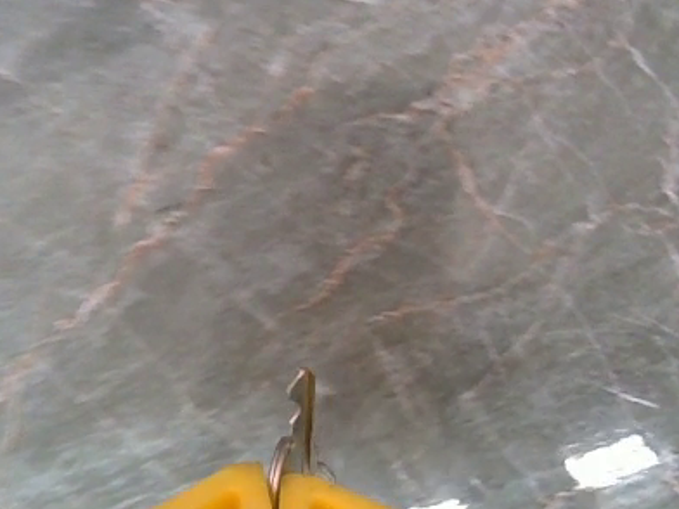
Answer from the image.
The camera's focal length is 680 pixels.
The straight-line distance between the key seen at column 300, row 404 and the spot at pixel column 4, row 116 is 69 mm.
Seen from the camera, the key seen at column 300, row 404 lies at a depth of 113 mm.
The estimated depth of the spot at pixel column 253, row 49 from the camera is 105 mm.
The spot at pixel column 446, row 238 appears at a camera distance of 109 mm.
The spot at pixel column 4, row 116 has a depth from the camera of 108 mm.
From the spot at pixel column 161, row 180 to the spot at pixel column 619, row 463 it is 87 mm.
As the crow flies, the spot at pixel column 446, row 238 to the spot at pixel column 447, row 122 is 18 mm.
